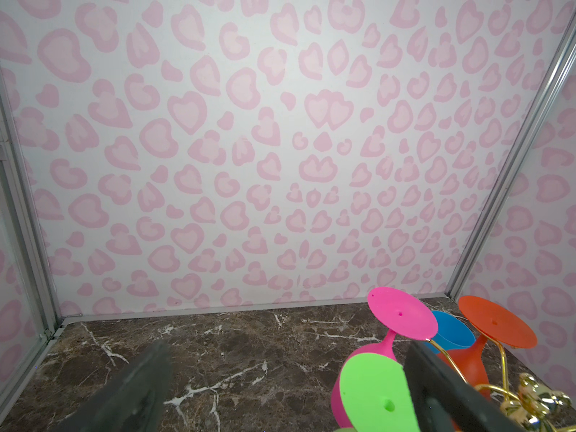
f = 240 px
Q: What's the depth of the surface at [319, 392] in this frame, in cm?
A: approximately 49.1 cm
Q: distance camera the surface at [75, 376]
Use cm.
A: approximately 44.4 cm
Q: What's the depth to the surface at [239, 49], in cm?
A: approximately 46.8 cm
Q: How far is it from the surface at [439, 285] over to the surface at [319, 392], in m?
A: approximately 0.634 m
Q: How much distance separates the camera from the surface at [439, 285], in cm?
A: approximately 88.5 cm
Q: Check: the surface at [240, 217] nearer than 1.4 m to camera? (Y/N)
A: Y
